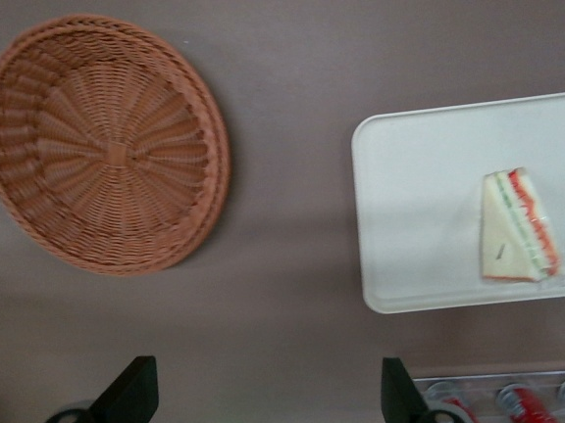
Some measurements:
Quick one: is the small triangular white-bread sandwich at 519,249 under 0.035 metres wide? Return a boolean.
false
What distance separates the basket at 107,162 from the camera? I need it in meters.
0.477 metres or so.
What's the camera depth reading for the small triangular white-bread sandwich at 519,249? I need it in meters.
Estimated at 0.432 metres.
